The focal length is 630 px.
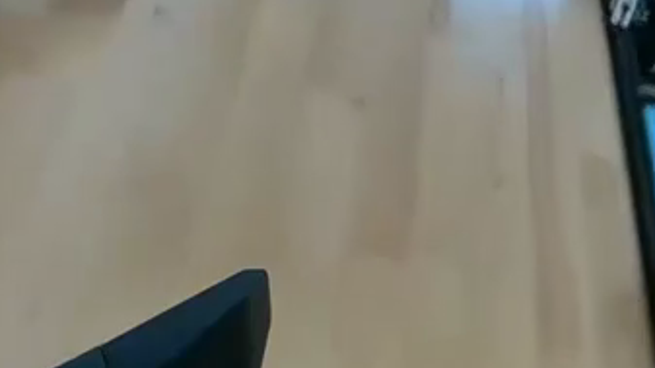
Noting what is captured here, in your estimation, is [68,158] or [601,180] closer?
[68,158]

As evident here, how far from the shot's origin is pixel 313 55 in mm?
501

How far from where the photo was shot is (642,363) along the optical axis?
41.9cm

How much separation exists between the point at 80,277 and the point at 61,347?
40 millimetres

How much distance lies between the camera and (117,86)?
1.460 ft

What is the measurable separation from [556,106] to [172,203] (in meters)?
0.335

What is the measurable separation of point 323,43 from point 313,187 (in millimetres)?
137

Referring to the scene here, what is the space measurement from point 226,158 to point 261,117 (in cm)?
4.4

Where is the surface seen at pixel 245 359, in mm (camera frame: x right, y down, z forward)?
(-12, 26, 97)

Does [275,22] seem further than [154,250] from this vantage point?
Yes

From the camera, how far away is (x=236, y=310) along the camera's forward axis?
3.61 inches

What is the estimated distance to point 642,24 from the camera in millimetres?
736

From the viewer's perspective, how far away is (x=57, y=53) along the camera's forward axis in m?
0.449

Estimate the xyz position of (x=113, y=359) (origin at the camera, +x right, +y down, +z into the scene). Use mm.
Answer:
(-24, 20, 75)

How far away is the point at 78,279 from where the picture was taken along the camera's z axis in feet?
1.220

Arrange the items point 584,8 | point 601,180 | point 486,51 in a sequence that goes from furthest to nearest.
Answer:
point 584,8
point 486,51
point 601,180

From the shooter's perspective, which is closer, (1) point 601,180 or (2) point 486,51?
(1) point 601,180

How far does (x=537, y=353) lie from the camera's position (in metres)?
0.405

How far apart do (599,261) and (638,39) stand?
1.406 ft

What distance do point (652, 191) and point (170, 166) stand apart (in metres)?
0.385

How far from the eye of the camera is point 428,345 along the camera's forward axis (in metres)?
0.393

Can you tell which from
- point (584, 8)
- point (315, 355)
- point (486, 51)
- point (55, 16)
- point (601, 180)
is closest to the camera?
point (315, 355)

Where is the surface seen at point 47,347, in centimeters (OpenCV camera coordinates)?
(-14.5, 8.6, 35.0)
